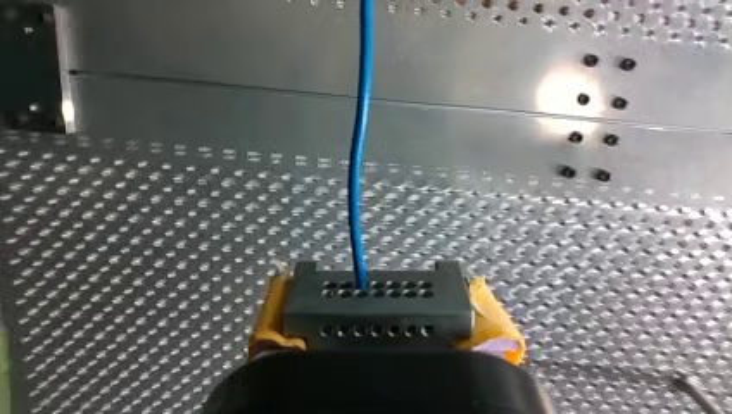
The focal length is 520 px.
Prompt: please estimate depth for pixel x=437, y=87
Response: 42.1cm

Prompt: please estimate depth for pixel x=713, y=347
Response: 49.3cm

Prompt: please estimate depth for pixel x=156, y=25
Response: 40.6cm

Prompt: please estimate depth for pixel x=246, y=318
Response: 48.6cm

Prompt: please estimate depth for pixel x=185, y=364
Response: 50.2cm

Prompt: please estimate depth for pixel x=309, y=52
Response: 41.3cm

